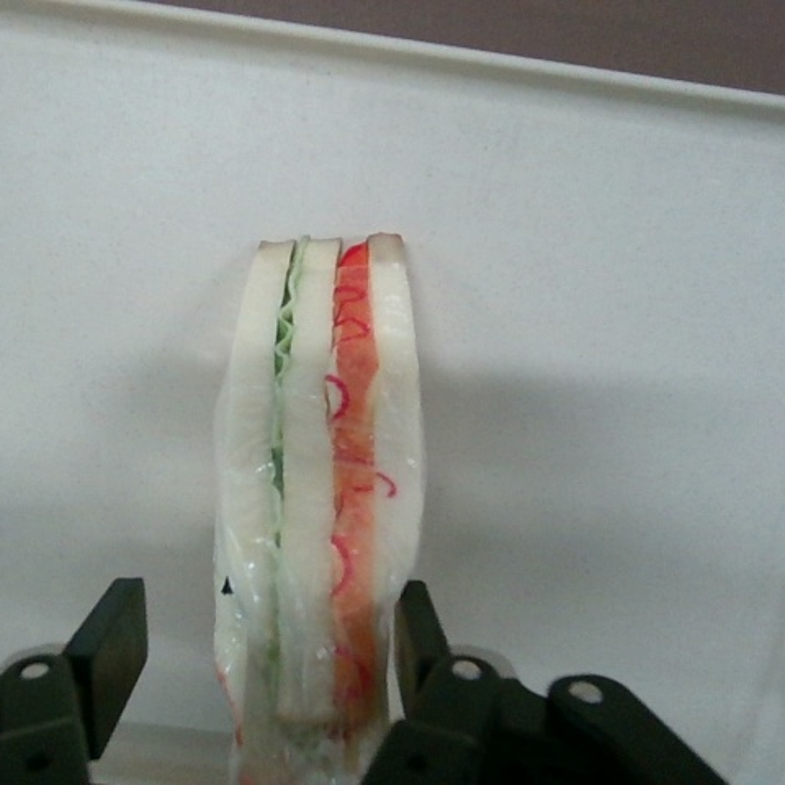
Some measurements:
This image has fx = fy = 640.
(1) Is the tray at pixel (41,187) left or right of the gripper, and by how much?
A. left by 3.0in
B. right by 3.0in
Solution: A. left by 3.0in
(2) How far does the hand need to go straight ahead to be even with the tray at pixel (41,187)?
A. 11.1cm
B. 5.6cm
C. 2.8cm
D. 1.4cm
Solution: B. 5.6cm
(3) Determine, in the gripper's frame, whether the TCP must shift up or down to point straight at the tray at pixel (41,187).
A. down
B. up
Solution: B. up
